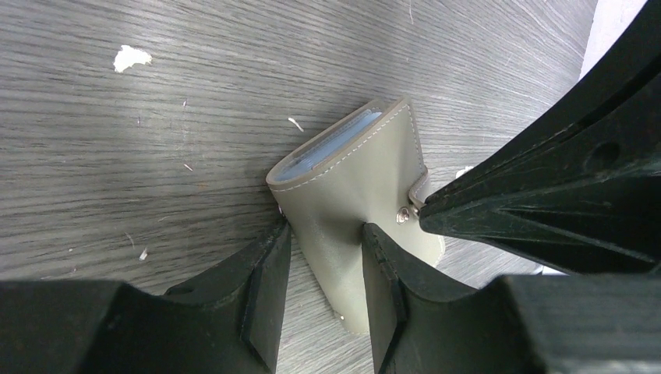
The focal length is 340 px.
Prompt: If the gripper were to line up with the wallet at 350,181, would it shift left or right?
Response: right

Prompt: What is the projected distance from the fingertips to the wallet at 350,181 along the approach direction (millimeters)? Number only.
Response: 9

